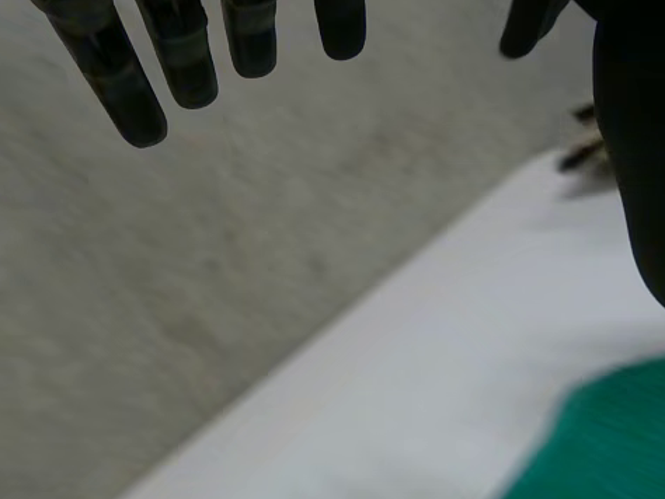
(1) Compare the point at <456, 470> with the point at <61, 449>: which one is closer to the camera?
Solution: point at <456, 470>
(2) depth of the point at <505, 391>
Use cm. Number only.
Solution: 37.1
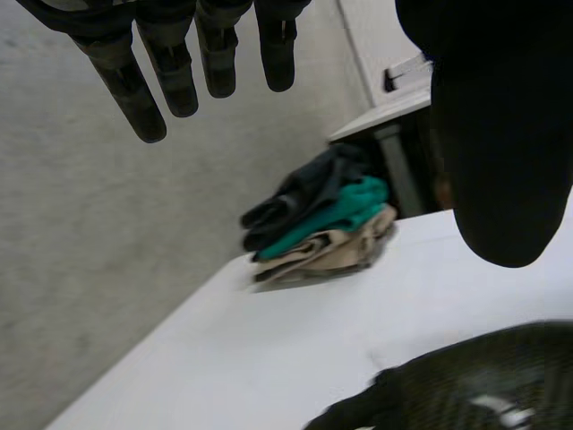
(3) Compare the point at <67, 231> with the point at <235, 199>: which one is closer to the camera?
Solution: point at <67, 231>
(4) depth of the point at <41, 412>
Use cm. Number only.
Solution: 54.1
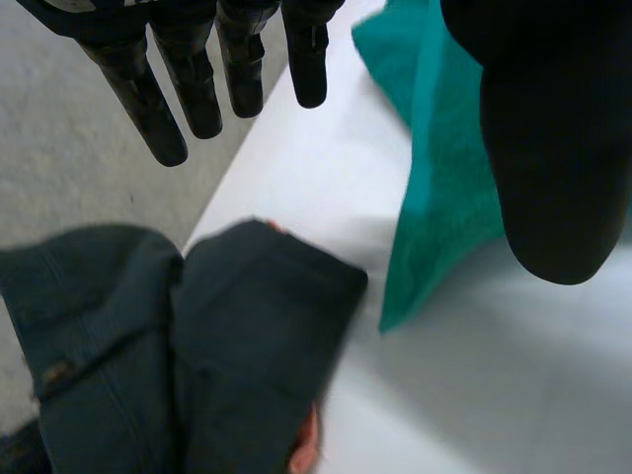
(5) depth of the point at <230, 207>
Use cm. Number only.
Solution: 53.0
